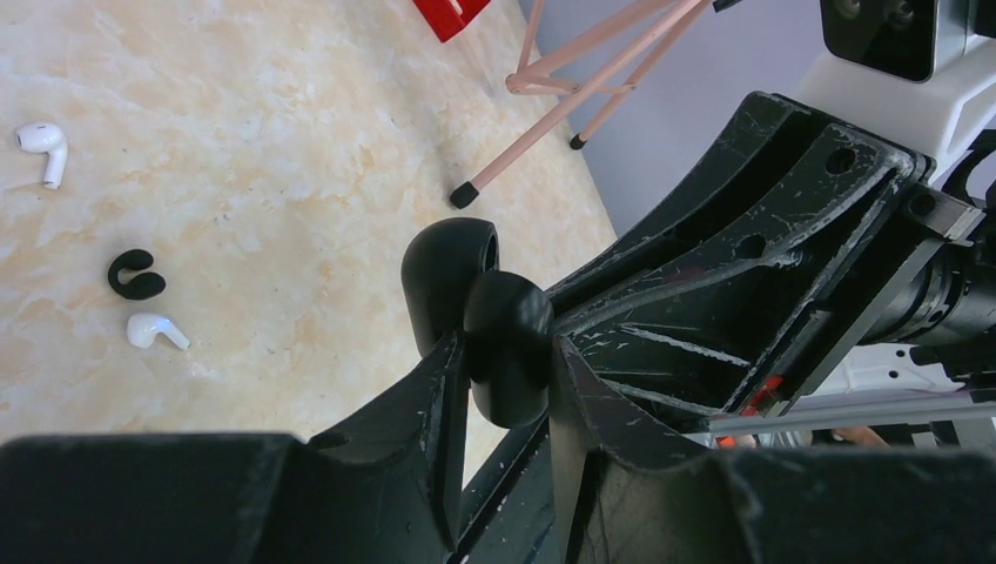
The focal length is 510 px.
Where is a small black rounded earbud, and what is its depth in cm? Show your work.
Pixel: (147, 284)
Endpoints: (122, 253), (145, 298)
Span in the image = sqrt((145 - 122)**2 + (298 - 253)**2) = 51 px
Actual span ~ 2.6 cm
Depth = focal length * actual span / span in the image = 510 * 2.6 / 51 = 26.0 cm
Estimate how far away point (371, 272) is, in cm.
40.0
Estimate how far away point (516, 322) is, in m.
0.12
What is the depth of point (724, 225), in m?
0.17
